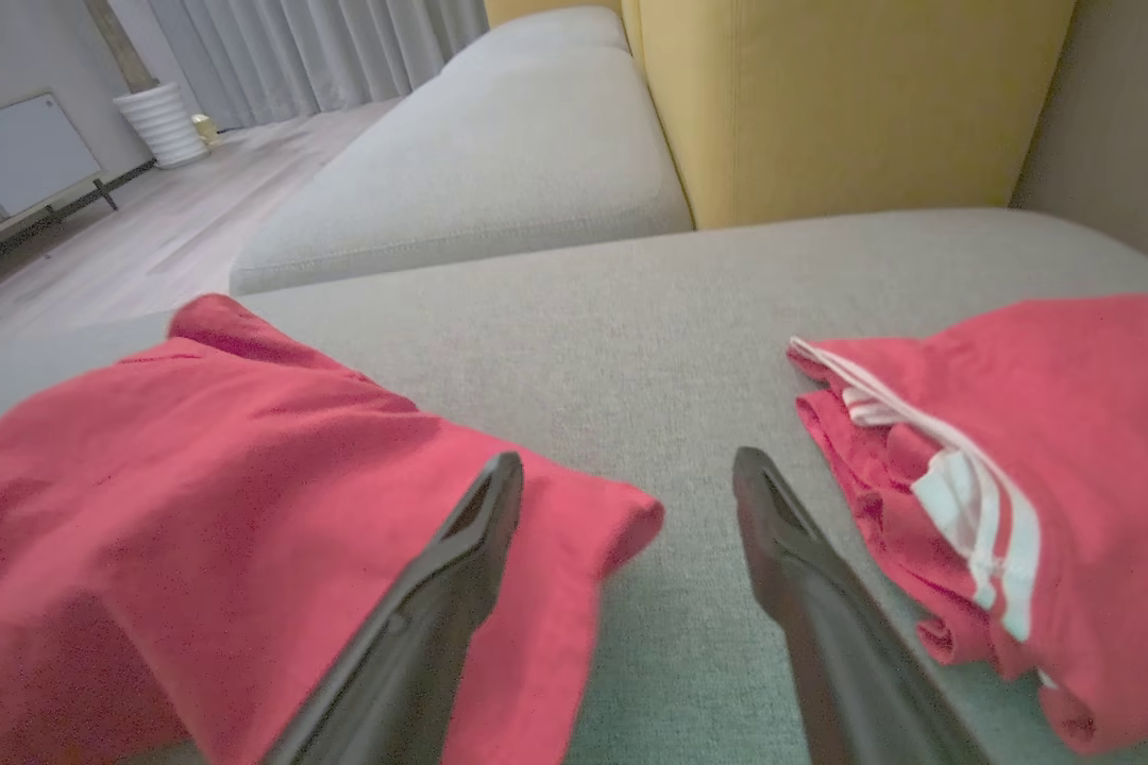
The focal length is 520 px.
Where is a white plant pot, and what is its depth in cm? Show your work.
Pixel: (154, 107)
Edge pixels: (141, 136), (187, 114)
Size in pixels = √((187 - 141)² + (136 - 114)²) = 51 px
True size ≈ 26.5 cm
Distance from the camera = focal length × true size / size in pixels = 520 × 26.5 / 51 = 270.2 cm
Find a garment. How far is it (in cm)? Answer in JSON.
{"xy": [1061, 442], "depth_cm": 17.7}
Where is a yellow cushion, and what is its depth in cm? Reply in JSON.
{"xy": [848, 104], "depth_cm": 44.3}
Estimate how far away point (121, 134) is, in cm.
261.6
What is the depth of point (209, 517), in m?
0.152
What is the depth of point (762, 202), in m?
0.510
